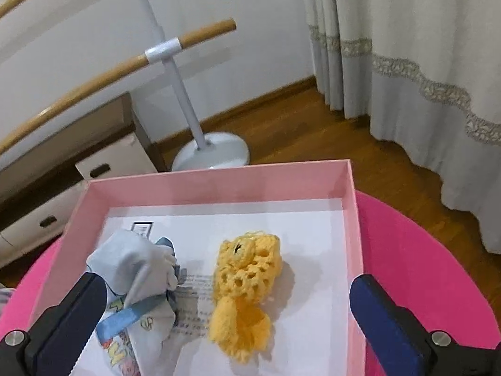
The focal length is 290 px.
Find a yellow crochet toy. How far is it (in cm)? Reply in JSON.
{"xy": [244, 291], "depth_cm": 19.7}
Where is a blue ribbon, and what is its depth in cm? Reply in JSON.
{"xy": [127, 317], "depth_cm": 19.7}
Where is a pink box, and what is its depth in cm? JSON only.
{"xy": [354, 248], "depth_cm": 19.8}
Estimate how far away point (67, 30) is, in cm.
97.2
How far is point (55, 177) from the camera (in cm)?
117.3
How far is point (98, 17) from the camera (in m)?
0.990
